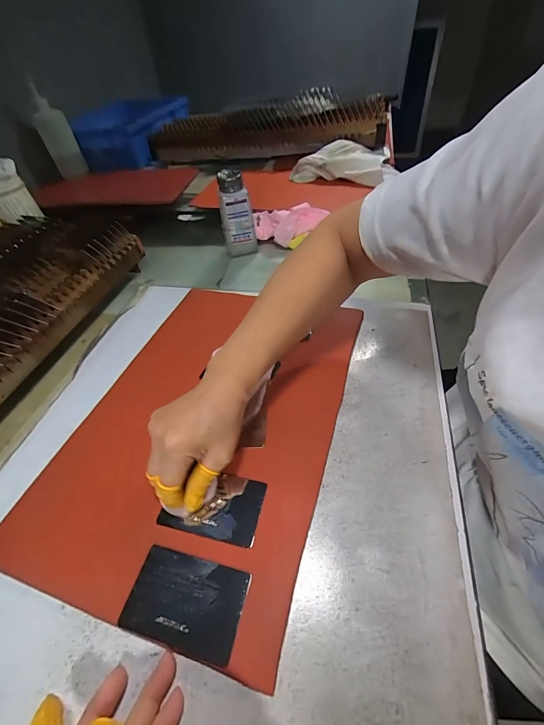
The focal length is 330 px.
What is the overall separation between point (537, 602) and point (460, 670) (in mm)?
65

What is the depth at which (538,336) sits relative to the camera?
0.575ft

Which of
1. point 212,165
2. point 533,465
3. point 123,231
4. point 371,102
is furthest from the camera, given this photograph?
point 371,102

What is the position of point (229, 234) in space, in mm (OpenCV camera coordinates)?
(-73, -218, 558)

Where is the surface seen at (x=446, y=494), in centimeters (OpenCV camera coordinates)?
(15.0, 11.3, 27.9)

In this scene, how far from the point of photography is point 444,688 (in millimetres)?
200

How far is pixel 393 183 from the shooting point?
0.264 meters

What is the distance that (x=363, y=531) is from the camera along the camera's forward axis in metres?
0.264

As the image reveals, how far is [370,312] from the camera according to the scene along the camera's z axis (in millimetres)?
443

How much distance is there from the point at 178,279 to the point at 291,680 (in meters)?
0.526

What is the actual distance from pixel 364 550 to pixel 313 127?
0.865 meters

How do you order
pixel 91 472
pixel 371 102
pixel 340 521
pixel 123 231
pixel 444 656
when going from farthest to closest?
pixel 371 102 > pixel 123 231 > pixel 91 472 > pixel 340 521 > pixel 444 656

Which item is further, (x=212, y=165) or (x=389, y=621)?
(x=212, y=165)

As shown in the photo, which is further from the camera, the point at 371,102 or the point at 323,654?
the point at 371,102

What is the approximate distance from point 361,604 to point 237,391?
182 millimetres

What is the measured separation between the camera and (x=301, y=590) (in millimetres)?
239

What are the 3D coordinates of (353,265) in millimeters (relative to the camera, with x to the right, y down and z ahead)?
(77, -93, 310)

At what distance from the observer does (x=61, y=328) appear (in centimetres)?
43.5

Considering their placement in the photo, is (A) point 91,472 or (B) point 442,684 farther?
(A) point 91,472

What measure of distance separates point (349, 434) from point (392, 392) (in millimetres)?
74

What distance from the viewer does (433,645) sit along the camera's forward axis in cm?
21.4

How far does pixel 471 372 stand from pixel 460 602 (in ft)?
0.524

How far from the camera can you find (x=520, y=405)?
6.92 inches
